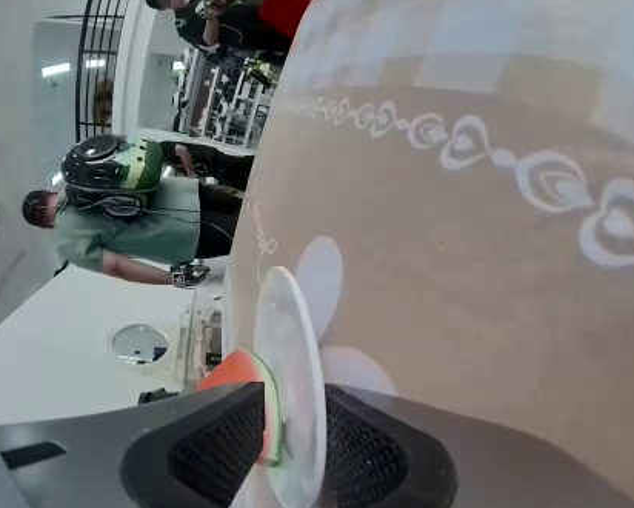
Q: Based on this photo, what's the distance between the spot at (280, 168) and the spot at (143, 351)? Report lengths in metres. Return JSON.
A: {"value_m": 2.491}
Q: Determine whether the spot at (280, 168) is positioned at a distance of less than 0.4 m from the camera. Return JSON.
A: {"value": true}
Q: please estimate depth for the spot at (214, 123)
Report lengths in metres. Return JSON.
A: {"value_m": 3.770}
